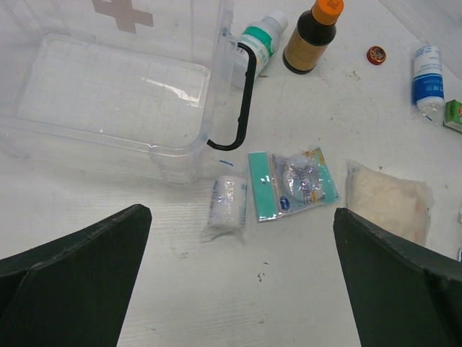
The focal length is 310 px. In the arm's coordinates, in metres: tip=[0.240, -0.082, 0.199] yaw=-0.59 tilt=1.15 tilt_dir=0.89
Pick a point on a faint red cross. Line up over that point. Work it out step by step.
Faint red cross: pixel (141, 16)
Where the gripper would land: (211, 238)
Error right in the picture ~ -0.083 m
Error up in the picture ~ 0.215 m
Picture right, in the arm's axes = (cos(yaw), sin(yaw)) = (cos(-0.59), sin(-0.59)) = (0.831, -0.556)
Picture up, in the arm's axes = (-sin(yaw), cos(yaw)) = (0.556, 0.831)
Move = error right * picture right + error up * picture up = -0.083 * (0.831, -0.556) + 0.215 * (0.556, 0.831) = (0.051, 0.225) m
New position = tip + move = (0.240, -0.082) + (0.051, 0.225) = (0.291, 0.143) m
Length of the move = sqrt(0.051**2 + 0.225**2) = 0.231 m
Lined up before moving (within 0.02 m)? 0.231 >= 0.02, so no
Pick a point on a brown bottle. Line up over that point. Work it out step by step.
Brown bottle: pixel (312, 35)
Where the gripper would land: (211, 238)
Error right in the picture ~ 0.097 m
Error up in the picture ~ 0.212 m
Picture right, in the arm's axes = (cos(yaw), sin(yaw)) = (cos(-0.59), sin(-0.59)) = (0.831, -0.556)
Picture up, in the arm's axes = (-sin(yaw), cos(yaw)) = (0.556, 0.831)
Move = error right * picture right + error up * picture up = 0.097 * (0.831, -0.556) + 0.212 * (0.556, 0.831) = (0.198, 0.122) m
New position = tip + move = (0.240, -0.082) + (0.198, 0.122) = (0.438, 0.040) m
Length of the move = sqrt(0.198**2 + 0.122**2) = 0.233 m
Lined up before moving (within 0.02 m)? 0.233 >= 0.02, so no
